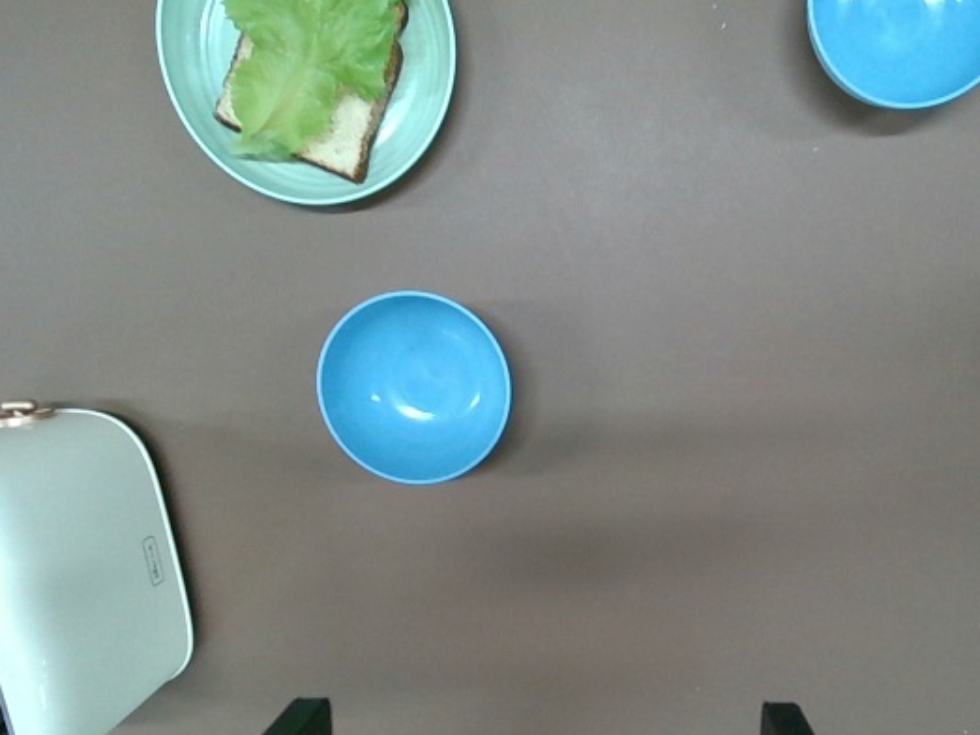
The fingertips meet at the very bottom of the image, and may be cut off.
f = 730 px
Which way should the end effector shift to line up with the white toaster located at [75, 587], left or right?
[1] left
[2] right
1
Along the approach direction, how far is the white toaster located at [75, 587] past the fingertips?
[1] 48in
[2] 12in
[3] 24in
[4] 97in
2
